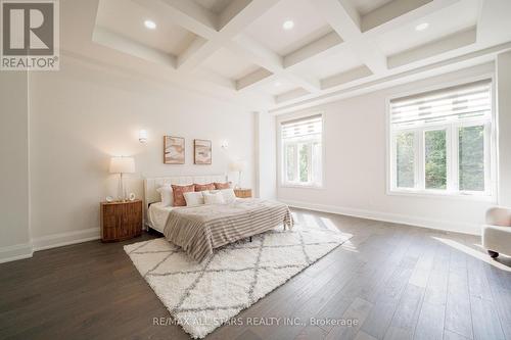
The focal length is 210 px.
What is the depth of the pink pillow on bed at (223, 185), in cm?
480.5
